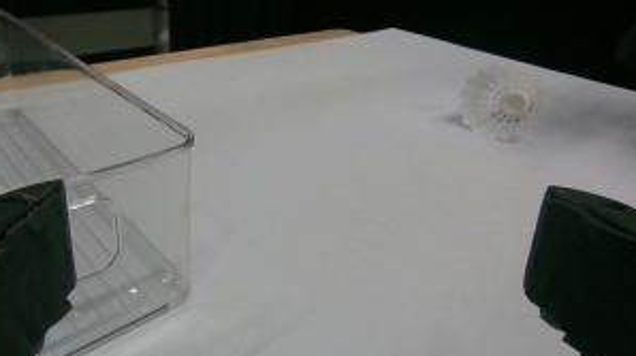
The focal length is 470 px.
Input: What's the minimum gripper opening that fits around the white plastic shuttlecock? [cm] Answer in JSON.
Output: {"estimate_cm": 5.8}
